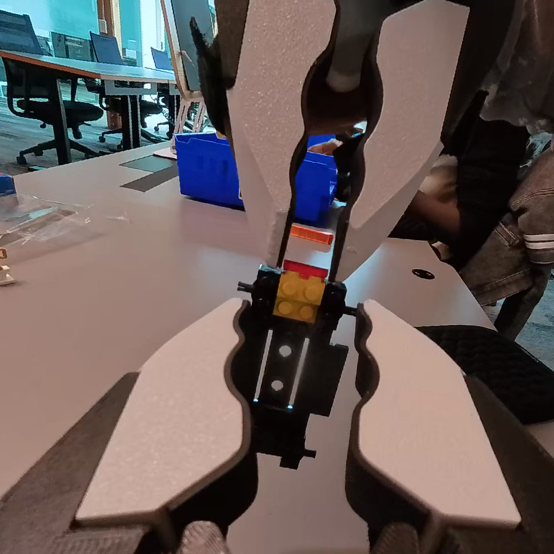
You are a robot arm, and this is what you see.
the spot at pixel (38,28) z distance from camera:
217 inches
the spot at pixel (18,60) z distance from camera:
110 inches
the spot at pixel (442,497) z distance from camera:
2 inches
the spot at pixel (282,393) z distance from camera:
6 inches
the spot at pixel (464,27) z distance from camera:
5 inches
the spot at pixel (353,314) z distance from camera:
6 inches
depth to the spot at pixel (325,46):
5 inches
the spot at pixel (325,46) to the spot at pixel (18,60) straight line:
132 inches
